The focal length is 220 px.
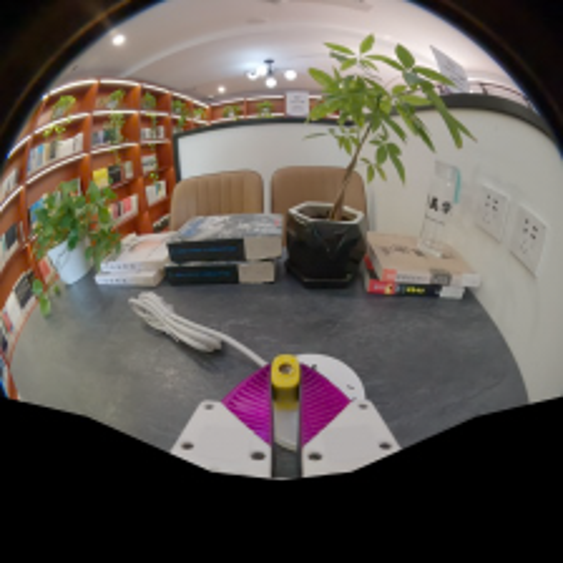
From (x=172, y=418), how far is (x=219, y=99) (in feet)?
16.82

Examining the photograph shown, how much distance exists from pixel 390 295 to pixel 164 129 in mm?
3516

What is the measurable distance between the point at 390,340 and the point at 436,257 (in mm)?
222

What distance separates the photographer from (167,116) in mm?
2117

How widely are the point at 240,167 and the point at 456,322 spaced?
4.515ft

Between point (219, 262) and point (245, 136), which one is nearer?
point (219, 262)

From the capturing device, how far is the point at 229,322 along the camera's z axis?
0.989 feet

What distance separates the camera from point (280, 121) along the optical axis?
1.08 metres

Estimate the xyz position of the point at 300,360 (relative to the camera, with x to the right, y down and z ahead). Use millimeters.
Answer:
(18, 80, 211)

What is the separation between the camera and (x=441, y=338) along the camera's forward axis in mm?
250

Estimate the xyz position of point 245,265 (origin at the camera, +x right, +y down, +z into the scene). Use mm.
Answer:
(-61, -26, 362)

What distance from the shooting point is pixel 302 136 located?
1130 mm

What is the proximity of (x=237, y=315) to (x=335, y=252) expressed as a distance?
0.558ft

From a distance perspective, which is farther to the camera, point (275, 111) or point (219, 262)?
point (275, 111)

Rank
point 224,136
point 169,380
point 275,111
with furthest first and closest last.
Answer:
point 275,111, point 224,136, point 169,380

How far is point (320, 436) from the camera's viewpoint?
0.07m

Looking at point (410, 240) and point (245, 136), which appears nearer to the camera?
point (410, 240)

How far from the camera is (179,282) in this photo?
1.246 feet

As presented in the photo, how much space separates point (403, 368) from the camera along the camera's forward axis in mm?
221

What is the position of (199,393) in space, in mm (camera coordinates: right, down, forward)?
(-90, 124, 207)

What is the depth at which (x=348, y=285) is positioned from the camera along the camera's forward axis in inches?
14.32

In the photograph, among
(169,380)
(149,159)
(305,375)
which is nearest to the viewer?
(305,375)

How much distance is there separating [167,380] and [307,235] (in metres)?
0.27
